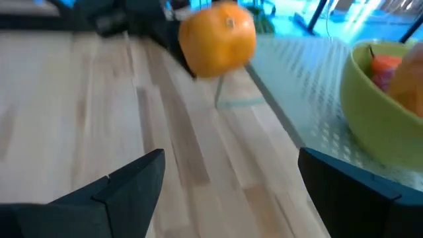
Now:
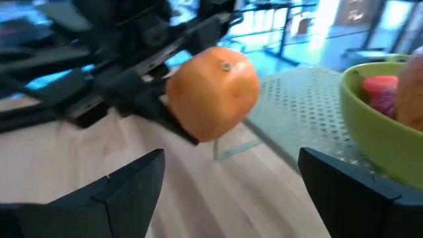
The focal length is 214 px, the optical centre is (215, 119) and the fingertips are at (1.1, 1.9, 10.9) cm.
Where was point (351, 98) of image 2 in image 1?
[355, 70]
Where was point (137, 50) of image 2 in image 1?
out of view
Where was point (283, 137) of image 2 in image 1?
[284, 99]
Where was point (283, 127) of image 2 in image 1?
[286, 89]
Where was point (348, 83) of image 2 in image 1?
[358, 56]
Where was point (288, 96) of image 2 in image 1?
[299, 61]
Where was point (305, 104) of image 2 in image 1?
[312, 72]
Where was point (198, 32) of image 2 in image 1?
out of view
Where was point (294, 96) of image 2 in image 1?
[304, 63]
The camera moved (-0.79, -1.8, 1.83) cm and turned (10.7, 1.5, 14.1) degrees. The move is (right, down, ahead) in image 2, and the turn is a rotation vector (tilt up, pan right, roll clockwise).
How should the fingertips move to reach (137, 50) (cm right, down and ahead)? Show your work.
Match in image 1: out of view, so can't triangulate
Estimated depth ≈ 17.5 cm
Right of the camera = (x - centre x) × depth / focal length = (137 - 215) × 17.5 / 214 = -6.4 cm
Down from the camera = (y - centre y) × depth / focal length = (50 - 119) × 17.5 / 214 = -5.6 cm
Offset = (right, down, depth) - fingertips = (-6.4, -5.6, 17.5) - (1.1, 1.9, 10.9) = (-7.5, -7.5, 6.6) cm
Between the fingers? no
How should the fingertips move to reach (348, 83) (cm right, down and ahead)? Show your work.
Match in image 1: (358, 56)
Lens distortion: small
With the camera's turn undone = (358, 56) rotated by (-10.7, -1.5, -14.1) degrees = (330, 68)
Disparity in x = 330 - 348 = -18 px
Pixels from centre = 330 - 215 = 115 px
Depth = (focal length × move right - pixels from centre × move ahead) / disparity = (214 × (-0.79) - 115 × 1.83) / (-18) = (-169.06 - 210.45) / (-18) = -379.51 / (-18) = 21.1 cm
Right of the camera = (x - centre x) × depth / focal length = (348 - 215) × 21.1 / 214 = 13.1 cm
Down from the camera = (y - centre y) × depth / focal length = (83 - 119) × 21.1 / 214 = -3.5 cm
Offset = (right, down, depth) - fingertips = (13.1, -3.5, 21.1) - (1.1, 1.9, 10.9) = (12.0, -5.4, 10.2) cm
Between the fingers? no
